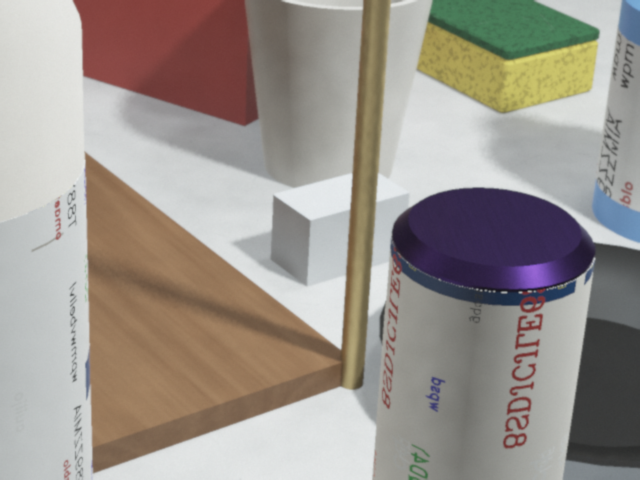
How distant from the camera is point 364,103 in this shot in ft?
1.720

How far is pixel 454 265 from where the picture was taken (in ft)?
1.270

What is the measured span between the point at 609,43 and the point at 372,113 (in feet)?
1.404

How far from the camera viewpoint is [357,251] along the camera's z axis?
55.0cm

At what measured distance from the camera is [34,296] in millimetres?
374

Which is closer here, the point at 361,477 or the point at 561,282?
the point at 561,282

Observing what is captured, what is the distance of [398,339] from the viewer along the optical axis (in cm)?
40.7

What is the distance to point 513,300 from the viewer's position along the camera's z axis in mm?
385

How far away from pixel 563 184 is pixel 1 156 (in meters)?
0.434

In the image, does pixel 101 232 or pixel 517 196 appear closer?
pixel 517 196

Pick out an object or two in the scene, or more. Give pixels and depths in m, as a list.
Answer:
- block (325, 227): 0.636 m

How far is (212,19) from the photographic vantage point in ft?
2.527

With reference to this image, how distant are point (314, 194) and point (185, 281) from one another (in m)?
0.069

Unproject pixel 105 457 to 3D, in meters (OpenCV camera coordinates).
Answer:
(-0.072, 0.073, 0.524)

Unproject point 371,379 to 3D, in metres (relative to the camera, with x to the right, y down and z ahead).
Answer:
(0.019, 0.052, 0.584)

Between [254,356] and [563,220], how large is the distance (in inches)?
7.59

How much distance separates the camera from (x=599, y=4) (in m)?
0.980

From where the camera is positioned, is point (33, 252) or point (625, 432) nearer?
point (33, 252)
